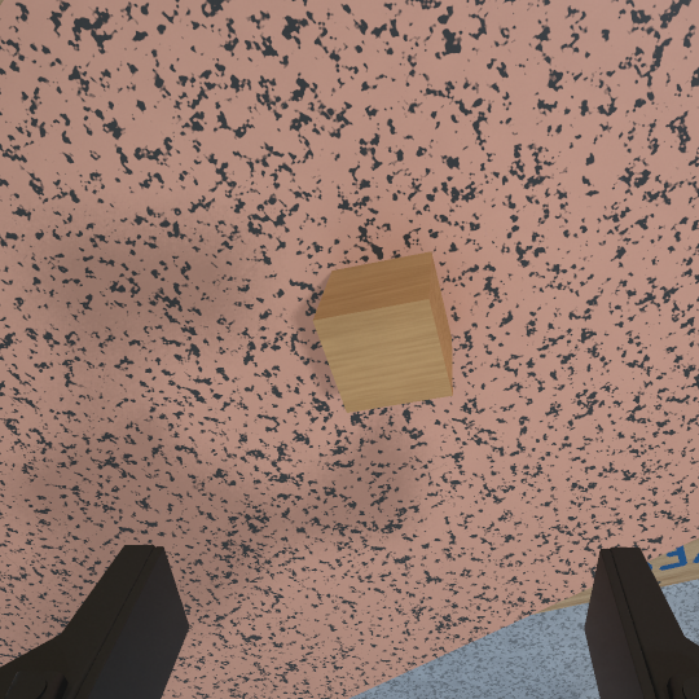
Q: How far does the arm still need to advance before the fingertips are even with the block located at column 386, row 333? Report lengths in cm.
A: About 9 cm along the axis.
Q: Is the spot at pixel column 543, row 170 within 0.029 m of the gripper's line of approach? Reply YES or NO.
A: NO
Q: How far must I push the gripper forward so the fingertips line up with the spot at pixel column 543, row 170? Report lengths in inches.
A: About 5 in.
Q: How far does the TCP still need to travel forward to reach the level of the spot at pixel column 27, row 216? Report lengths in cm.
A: Estimated 13 cm.
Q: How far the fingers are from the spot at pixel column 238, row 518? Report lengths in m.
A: It's 0.21 m.
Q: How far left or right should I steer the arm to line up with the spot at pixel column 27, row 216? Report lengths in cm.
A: 14 cm to the left, roughly.
